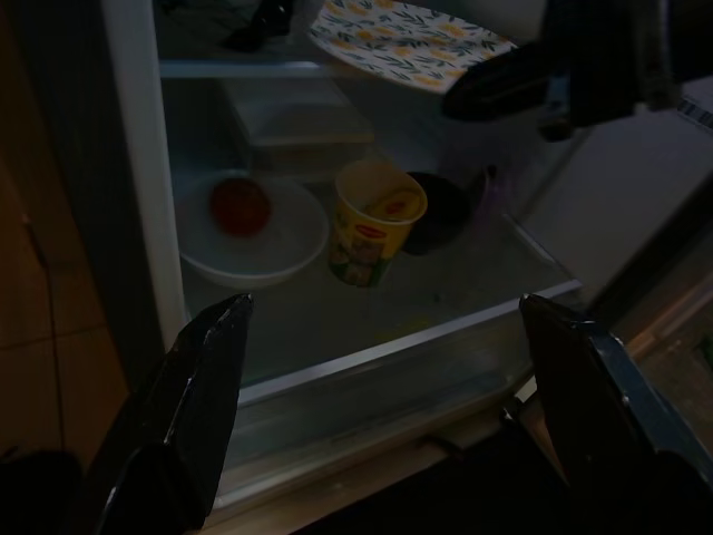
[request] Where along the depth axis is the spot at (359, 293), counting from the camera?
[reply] 0.481 m.
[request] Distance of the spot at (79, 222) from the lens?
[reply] 0.183 m.
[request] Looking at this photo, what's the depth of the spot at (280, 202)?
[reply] 0.487 m.
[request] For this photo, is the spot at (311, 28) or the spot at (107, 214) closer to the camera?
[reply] The spot at (107, 214).
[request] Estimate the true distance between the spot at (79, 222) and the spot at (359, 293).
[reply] 0.323 m.
